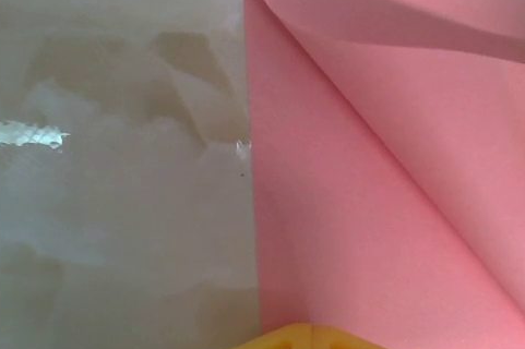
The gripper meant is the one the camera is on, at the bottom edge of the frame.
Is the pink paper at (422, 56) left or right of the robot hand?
Right.
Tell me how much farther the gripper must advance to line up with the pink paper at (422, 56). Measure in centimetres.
Roughly 2.6 centimetres.
